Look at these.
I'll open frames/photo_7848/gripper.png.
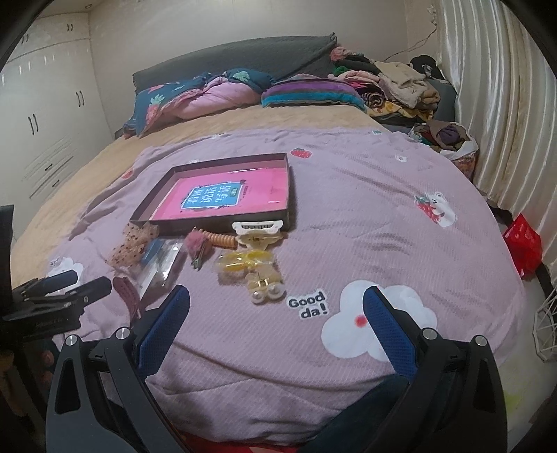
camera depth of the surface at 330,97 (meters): 1.060
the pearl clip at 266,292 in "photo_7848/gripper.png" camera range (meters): 0.254
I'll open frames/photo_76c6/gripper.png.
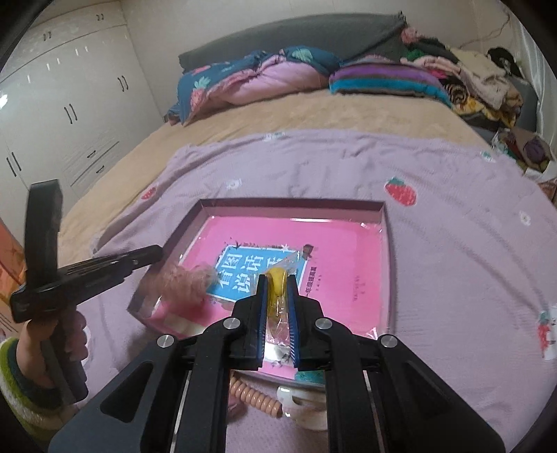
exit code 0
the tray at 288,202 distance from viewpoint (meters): 0.309
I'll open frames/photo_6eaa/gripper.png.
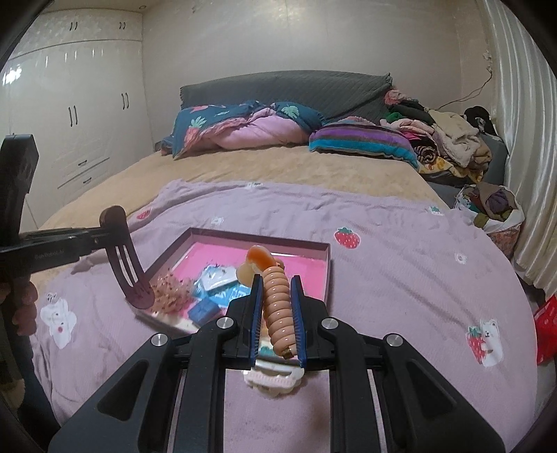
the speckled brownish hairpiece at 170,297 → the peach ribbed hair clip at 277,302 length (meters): 0.263
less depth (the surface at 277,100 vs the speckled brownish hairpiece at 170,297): speckled brownish hairpiece at 170,297
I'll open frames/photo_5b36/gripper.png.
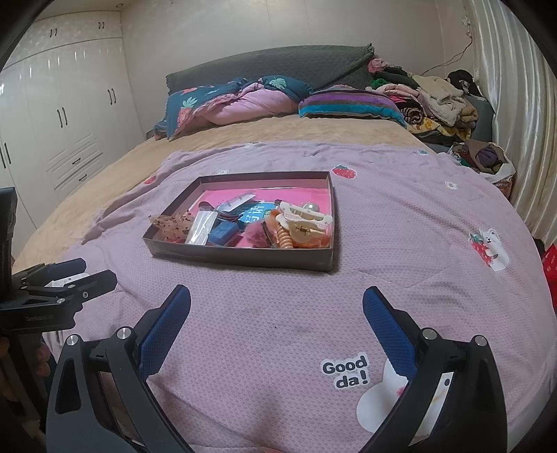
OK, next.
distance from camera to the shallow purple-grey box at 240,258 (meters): 0.278
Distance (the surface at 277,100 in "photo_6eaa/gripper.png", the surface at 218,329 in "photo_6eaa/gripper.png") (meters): 2.058
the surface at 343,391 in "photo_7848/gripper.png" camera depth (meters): 0.169
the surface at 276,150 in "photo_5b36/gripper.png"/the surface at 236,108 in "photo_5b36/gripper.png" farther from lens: surface at 236,108 in "photo_5b36/gripper.png"
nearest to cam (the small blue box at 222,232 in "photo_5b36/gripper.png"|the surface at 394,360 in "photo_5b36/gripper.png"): surface at 394,360 in "photo_5b36/gripper.png"
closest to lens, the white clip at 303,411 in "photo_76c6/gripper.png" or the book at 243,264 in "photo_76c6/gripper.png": white clip
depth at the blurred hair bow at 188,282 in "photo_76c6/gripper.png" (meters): 0.245
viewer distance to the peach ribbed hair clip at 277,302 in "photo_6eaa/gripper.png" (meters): 0.108
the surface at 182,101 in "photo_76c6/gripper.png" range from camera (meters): 1.054
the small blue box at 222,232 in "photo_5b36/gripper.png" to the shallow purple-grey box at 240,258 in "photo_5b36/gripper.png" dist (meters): 0.059
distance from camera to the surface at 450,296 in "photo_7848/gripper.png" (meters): 0.209
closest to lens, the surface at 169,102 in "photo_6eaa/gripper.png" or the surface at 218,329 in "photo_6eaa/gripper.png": surface at 218,329 in "photo_6eaa/gripper.png"
